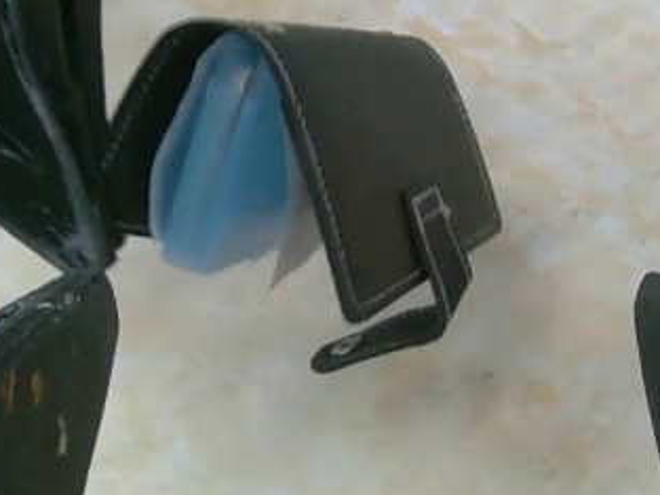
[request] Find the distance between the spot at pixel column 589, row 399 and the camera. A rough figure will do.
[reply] 32 centimetres
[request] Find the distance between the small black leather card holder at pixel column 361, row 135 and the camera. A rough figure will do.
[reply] 24 centimetres
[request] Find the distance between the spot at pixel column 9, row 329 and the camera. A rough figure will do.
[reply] 12 centimetres
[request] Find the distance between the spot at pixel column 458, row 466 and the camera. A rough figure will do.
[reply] 32 centimetres
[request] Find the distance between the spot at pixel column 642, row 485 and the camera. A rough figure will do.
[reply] 30 centimetres
